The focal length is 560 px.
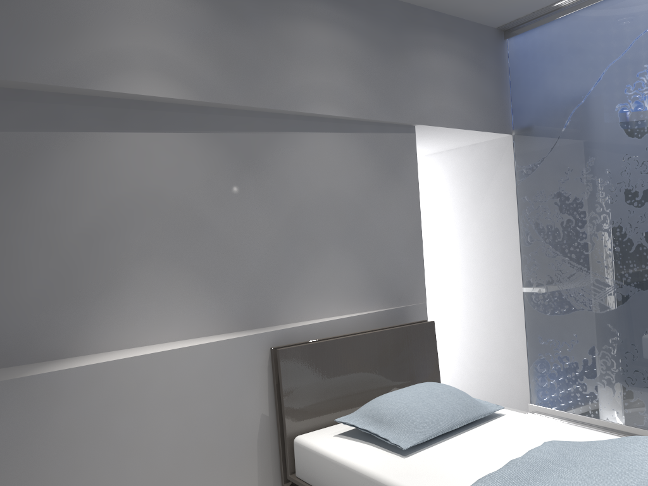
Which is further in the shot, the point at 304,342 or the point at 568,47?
the point at 568,47

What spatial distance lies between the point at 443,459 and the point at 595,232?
6.70 ft

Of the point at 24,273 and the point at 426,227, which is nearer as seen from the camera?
the point at 24,273

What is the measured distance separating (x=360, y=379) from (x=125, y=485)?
120 centimetres

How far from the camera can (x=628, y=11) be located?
130 inches

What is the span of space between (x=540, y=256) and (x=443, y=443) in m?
1.94

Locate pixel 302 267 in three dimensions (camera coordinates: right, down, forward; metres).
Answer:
(-0.12, 0.13, 2.97)

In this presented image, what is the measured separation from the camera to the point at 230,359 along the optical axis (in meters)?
2.54

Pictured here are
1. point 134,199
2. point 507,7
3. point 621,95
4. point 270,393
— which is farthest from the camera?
point 507,7

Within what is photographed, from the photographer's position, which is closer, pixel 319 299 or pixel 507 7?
pixel 319 299

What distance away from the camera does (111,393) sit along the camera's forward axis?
2.19 metres

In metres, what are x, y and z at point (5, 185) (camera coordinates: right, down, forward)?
(-1.25, -0.23, 2.21)

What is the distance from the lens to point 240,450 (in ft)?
8.39

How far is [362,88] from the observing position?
10.5 ft

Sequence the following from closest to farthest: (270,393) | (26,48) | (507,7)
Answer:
(26,48) < (270,393) < (507,7)

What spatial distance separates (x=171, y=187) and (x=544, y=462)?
1899 millimetres

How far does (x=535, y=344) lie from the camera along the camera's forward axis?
3.94 metres

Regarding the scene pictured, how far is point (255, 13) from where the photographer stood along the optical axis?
2801mm

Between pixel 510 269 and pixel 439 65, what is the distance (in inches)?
61.2

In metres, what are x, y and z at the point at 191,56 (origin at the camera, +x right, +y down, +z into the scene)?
(-0.61, -0.86, 2.58)

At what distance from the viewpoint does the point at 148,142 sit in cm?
253

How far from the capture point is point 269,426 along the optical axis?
8.76 ft

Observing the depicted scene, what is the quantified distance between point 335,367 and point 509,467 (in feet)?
3.54
